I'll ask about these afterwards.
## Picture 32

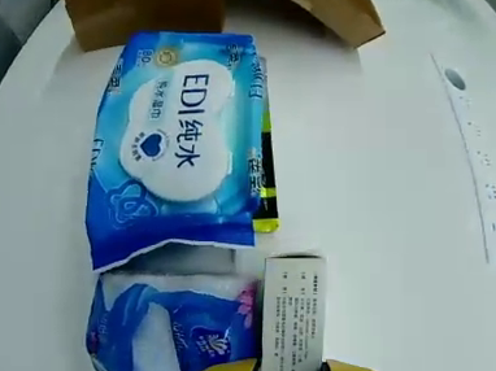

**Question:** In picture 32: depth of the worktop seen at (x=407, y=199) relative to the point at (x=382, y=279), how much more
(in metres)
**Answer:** 0.027m

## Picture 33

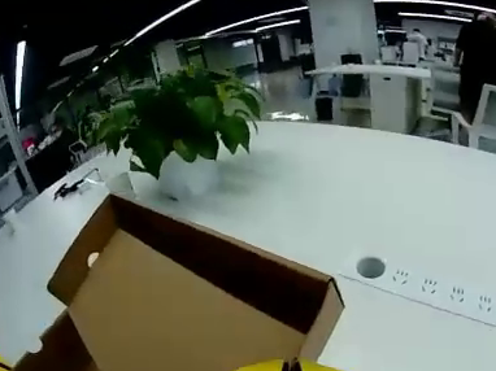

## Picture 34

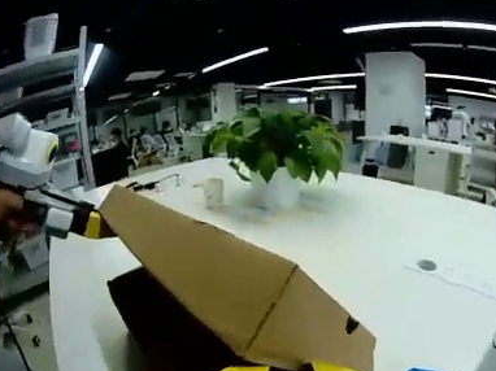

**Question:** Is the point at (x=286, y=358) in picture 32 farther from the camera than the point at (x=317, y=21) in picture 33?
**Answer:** No

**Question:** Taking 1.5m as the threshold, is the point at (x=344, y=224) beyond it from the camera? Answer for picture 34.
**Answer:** No

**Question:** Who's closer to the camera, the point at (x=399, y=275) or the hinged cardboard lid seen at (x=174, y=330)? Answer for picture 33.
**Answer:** The hinged cardboard lid seen at (x=174, y=330)

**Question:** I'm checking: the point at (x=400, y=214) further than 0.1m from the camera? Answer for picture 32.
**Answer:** Yes

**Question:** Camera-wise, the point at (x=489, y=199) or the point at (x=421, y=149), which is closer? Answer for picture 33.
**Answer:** The point at (x=489, y=199)

